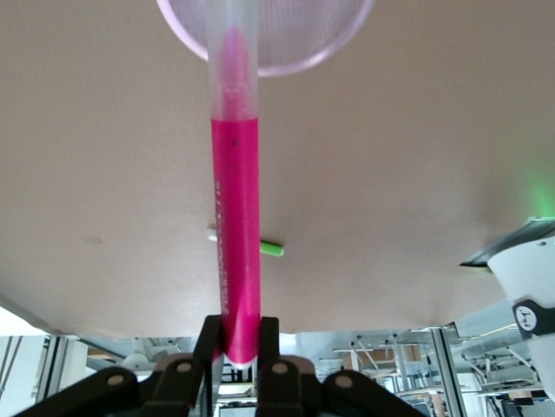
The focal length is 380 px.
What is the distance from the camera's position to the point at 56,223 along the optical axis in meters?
0.510

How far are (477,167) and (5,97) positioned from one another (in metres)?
0.480

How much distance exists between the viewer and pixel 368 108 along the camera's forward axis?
13.71 inches

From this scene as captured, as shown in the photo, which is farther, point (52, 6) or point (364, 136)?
point (364, 136)

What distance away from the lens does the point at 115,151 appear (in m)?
0.383

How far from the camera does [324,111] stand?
0.349m

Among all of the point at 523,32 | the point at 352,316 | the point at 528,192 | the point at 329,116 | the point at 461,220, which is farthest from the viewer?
the point at 352,316

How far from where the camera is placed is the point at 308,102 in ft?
1.110

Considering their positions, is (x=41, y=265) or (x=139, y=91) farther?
(x=41, y=265)

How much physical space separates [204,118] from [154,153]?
76 millimetres

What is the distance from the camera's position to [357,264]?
27.37 inches

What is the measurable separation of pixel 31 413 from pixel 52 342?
3.940 feet

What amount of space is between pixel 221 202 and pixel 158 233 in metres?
0.454

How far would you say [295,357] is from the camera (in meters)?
0.131

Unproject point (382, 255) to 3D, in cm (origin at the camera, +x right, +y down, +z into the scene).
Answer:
(18.0, 8.0, 66.2)

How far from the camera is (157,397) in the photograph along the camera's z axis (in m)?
0.102

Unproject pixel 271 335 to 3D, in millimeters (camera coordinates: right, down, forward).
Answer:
(-2, 46, 141)

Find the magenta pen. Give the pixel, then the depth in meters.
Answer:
[233,209], 0.124 meters
